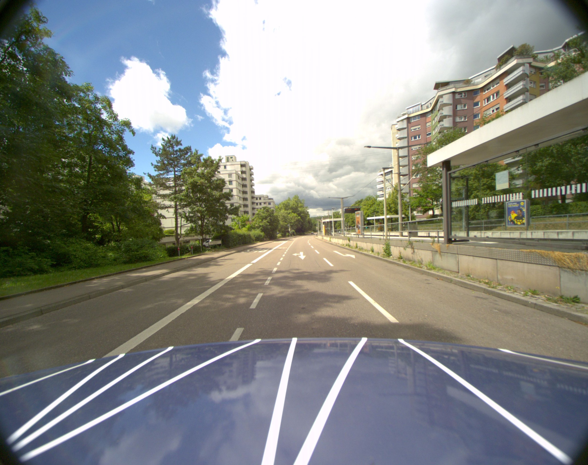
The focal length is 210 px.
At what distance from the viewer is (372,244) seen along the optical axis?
530 inches

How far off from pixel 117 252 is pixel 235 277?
11.3 meters

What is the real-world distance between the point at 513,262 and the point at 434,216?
52410 mm

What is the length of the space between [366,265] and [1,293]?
494 inches

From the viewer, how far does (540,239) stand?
11658 mm

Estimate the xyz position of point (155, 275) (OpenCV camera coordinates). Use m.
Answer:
(-5.89, 1.70, 8.69)

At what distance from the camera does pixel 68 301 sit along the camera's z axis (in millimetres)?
5388

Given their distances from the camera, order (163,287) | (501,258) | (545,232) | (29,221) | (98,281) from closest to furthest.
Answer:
(501,258)
(163,287)
(98,281)
(29,221)
(545,232)

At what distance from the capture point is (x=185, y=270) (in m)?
10.1

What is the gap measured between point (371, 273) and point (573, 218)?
2670 cm

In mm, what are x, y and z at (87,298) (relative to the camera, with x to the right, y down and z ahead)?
(-5643, 1723, 5618)

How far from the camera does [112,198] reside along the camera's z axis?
15.2 meters

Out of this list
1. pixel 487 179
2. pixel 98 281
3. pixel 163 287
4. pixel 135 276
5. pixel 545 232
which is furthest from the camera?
pixel 487 179

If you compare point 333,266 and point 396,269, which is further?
point 333,266

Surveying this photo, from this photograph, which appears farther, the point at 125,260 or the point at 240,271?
the point at 125,260

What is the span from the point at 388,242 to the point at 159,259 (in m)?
14.3

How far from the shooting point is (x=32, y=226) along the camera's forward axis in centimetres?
1024

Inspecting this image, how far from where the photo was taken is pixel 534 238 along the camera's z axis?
11935mm

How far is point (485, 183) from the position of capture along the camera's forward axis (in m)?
26.3

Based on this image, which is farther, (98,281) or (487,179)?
(487,179)

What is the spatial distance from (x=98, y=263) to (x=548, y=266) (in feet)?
61.6

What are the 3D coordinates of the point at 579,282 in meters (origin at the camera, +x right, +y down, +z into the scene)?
(4.90, 0.82, 3.55)

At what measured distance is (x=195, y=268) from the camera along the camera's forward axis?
11.0 metres
